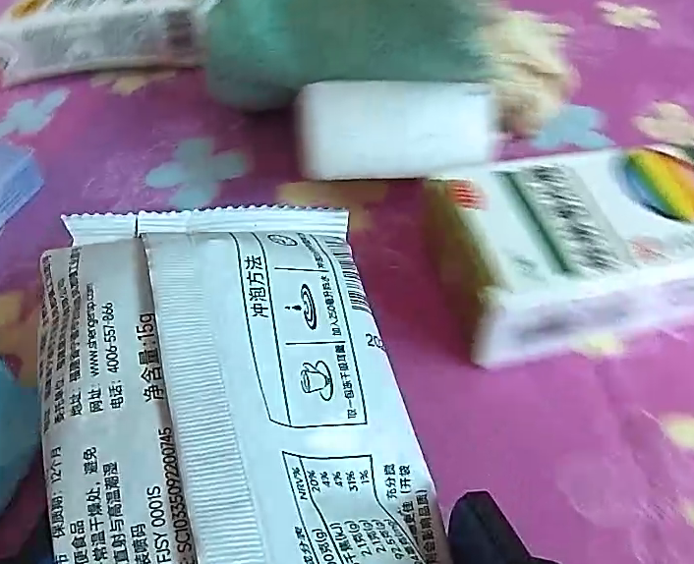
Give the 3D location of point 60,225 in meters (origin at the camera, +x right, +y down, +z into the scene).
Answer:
(-0.102, -0.022, 0.201)

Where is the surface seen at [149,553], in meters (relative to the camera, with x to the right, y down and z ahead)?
(-0.030, 0.042, 0.084)

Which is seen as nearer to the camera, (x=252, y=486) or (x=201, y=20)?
(x=252, y=486)

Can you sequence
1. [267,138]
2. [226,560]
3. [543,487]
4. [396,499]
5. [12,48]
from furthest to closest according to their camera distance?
[12,48] → [267,138] → [543,487] → [396,499] → [226,560]

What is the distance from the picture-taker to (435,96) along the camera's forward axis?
6.82 inches

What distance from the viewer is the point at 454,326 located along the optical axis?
16.8cm

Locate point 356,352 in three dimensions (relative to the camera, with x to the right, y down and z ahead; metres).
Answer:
(0.002, 0.014, 0.123)

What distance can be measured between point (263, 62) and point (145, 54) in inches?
4.09

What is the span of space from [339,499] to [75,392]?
0.05 meters

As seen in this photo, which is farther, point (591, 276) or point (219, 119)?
point (219, 119)

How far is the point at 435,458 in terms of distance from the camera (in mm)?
143

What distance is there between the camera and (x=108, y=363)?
0.11 m

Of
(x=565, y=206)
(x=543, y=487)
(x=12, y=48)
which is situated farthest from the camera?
(x=12, y=48)

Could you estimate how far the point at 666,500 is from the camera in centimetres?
13.2

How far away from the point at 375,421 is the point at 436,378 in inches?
1.85

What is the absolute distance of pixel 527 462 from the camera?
14.1cm

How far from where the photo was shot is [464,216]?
157 millimetres

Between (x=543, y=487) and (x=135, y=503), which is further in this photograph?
(x=543, y=487)

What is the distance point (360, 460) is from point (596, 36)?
27.7 centimetres

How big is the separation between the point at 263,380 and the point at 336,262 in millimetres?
40

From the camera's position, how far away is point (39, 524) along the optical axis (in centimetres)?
8.8

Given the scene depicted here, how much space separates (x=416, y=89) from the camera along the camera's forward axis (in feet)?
0.57

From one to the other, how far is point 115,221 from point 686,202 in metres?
0.16
